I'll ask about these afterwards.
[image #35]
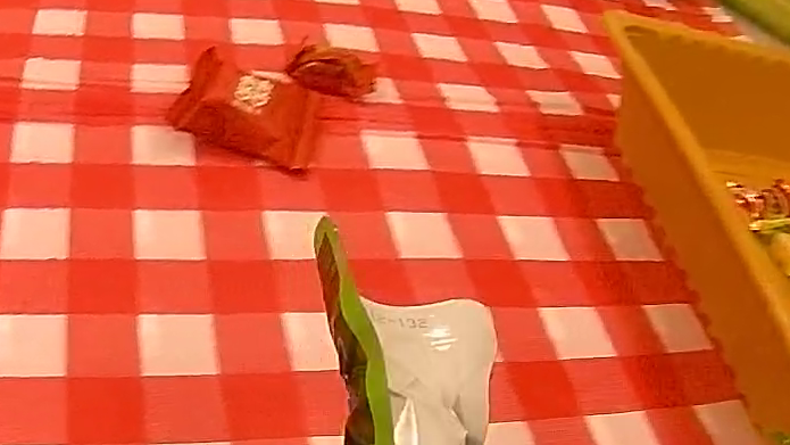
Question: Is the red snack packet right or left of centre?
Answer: Left

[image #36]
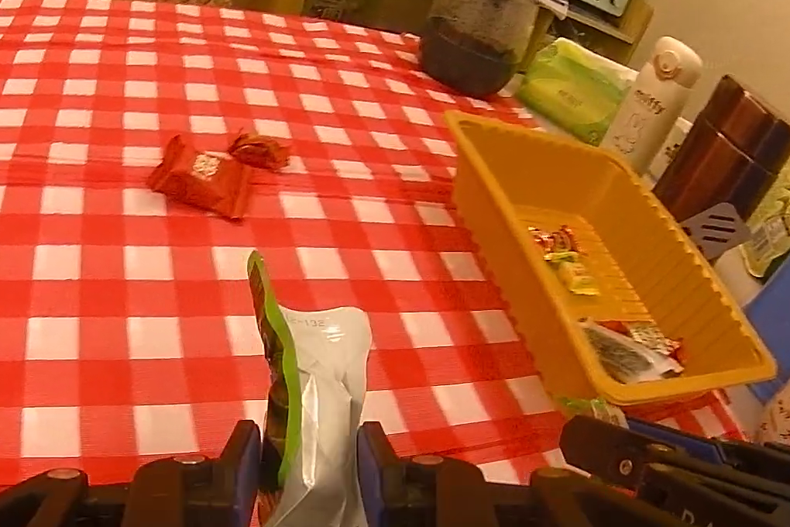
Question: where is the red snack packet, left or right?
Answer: Left

